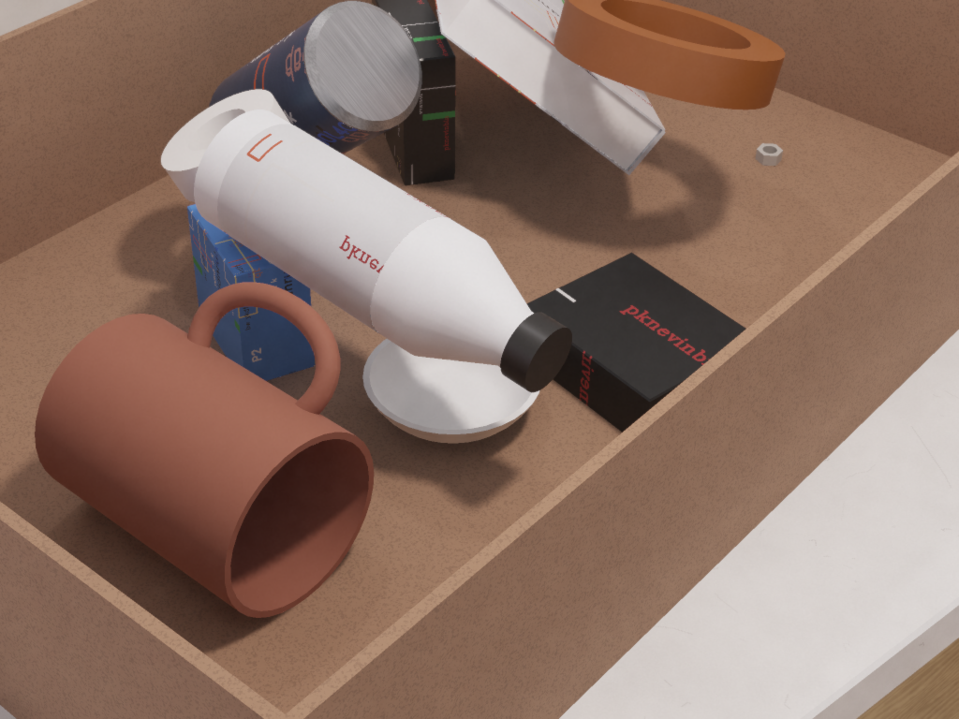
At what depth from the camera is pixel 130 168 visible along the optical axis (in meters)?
0.880

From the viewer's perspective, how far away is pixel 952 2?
0.885 metres

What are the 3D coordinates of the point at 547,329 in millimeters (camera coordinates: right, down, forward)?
(27, -12, 647)

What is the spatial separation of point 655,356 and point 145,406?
235 millimetres

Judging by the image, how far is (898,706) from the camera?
173.5cm

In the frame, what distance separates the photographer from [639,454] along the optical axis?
1.881 ft

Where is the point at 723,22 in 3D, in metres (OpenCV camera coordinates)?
(0.124, -0.172, 0.834)

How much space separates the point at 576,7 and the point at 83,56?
250 mm

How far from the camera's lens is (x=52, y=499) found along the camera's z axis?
0.704 m

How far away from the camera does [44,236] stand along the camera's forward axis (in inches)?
33.58

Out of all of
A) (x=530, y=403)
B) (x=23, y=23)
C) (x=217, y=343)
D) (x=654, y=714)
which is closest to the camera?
(x=654, y=714)

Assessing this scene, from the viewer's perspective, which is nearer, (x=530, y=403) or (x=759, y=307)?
(x=530, y=403)

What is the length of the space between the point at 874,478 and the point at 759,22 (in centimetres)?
35.6

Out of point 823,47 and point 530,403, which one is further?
point 823,47

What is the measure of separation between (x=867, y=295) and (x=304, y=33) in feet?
0.983

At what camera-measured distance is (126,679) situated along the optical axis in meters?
0.523

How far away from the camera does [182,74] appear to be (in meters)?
0.880
